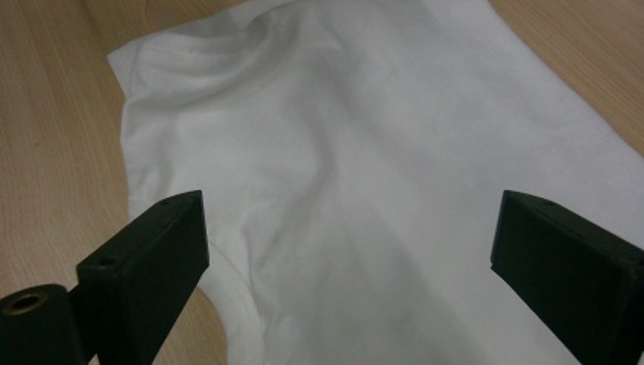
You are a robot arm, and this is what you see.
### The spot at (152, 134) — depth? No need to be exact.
17 centimeters

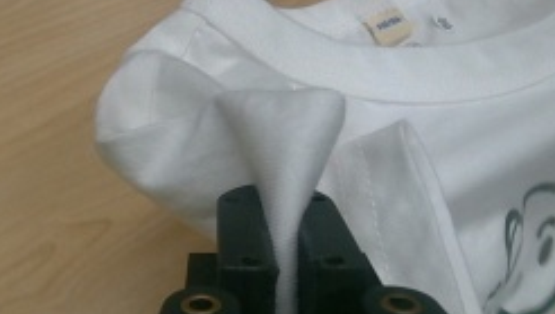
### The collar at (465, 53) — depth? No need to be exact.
14 centimeters

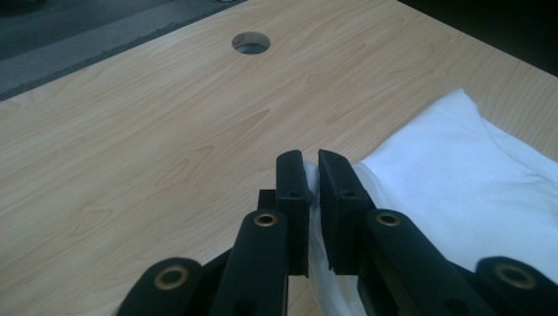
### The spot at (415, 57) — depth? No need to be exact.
37 centimeters

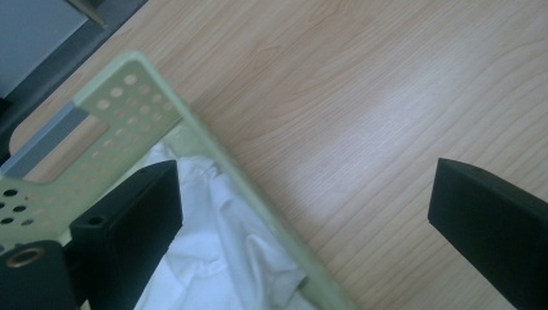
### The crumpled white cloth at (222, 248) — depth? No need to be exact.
22 centimeters

